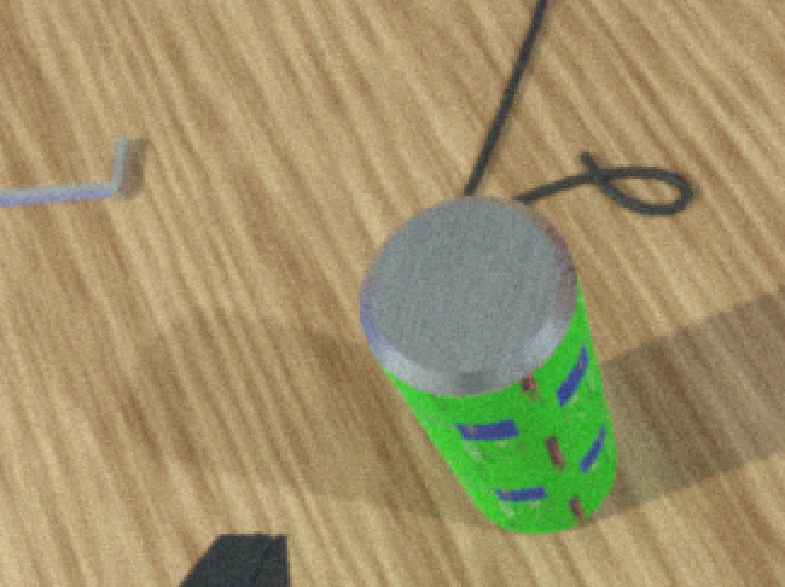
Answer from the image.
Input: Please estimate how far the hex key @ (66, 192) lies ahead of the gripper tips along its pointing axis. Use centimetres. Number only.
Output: 32.3
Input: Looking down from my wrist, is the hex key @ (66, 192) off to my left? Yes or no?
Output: Yes.
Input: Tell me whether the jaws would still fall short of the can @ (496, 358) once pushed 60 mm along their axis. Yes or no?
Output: Yes.
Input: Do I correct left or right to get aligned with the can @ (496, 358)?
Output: left
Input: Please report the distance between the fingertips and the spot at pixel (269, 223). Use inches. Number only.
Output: 12.7
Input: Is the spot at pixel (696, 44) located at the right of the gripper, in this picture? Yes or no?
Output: Yes.
